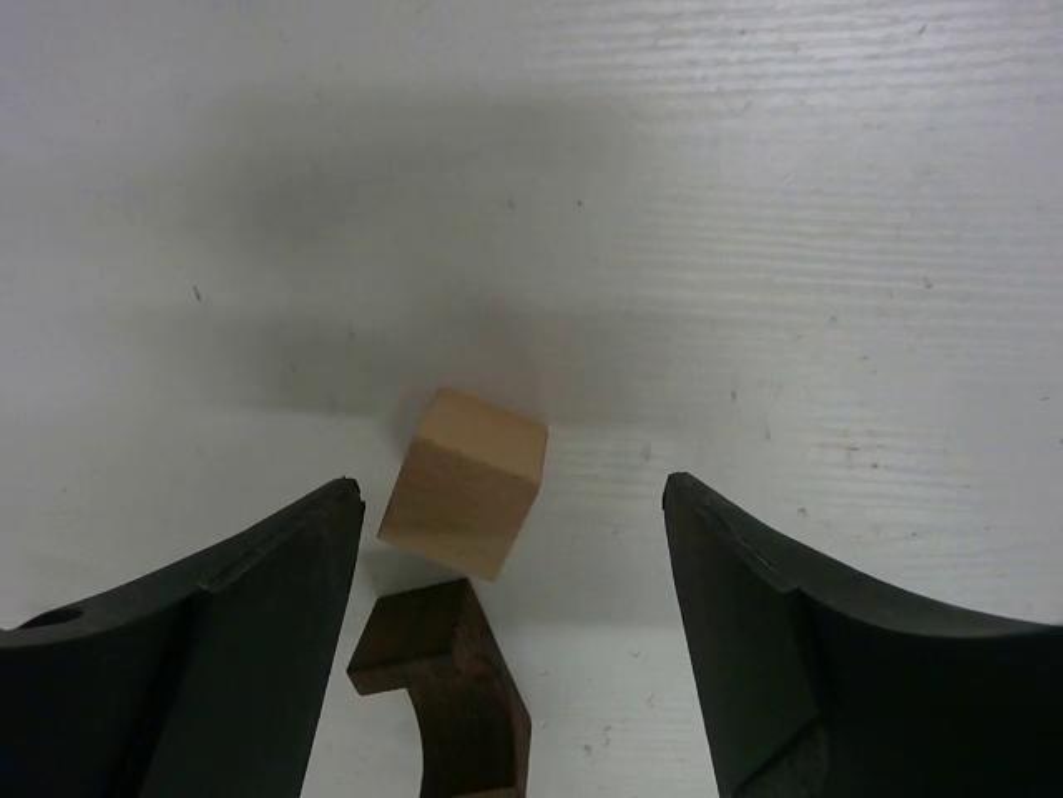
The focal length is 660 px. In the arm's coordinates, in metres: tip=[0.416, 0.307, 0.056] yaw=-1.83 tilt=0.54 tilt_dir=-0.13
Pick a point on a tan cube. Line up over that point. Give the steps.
Tan cube: at (470, 477)
Where the gripper would land: (511, 488)
Error right in the image ≈ -0.008 m
Error up in the image ≈ 0.007 m
Image right, in the arm's axes = (cos(yaw), sin(yaw)) = (cos(-1.83), sin(-1.83)) = (-0.256, -0.967)
Image up, in the arm's axes = (-sin(yaw), cos(yaw)) = (0.967, -0.256)
Move = error right * image right + error up * image up = -0.008 * (-0.256, -0.967) + 0.007 * (0.967, -0.256) = (0.009, 0.006) m
New position = tip + move = (0.416, 0.307) + (0.009, 0.006) = (0.425, 0.313) m
Distance to move = sqrt(0.009^2 + 0.006^2) = 0.011 m
Lined up before moving (within 0.02 m)? 0.011 < 0.02, so yes
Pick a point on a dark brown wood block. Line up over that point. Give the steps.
Dark brown wood block: at (426, 644)
Where the gripper would land: (511, 488)
Error right in the image ≈ -0.024 m
Error up in the image ≈ -0.047 m
Image right, in the arm's axes = (cos(yaw), sin(yaw)) = (cos(-1.83), sin(-1.83)) = (-0.256, -0.967)
Image up, in the arm's axes = (-sin(yaw), cos(yaw)) = (0.967, -0.256)
Move = error right * image right + error up * image up = -0.024 * (-0.256, -0.967) + (-0.047) * (0.967, -0.256) = (-0.039, 0.035) m
New position = tip + move = (0.416, 0.307) + (-0.039, 0.035) = (0.377, 0.342) m
Distance to move = sqrt((-0.039)^2 + 0.035^2) = 0.052 m
Lined up before moving (within 0.02 m)? 0.052 >= 0.02, so no
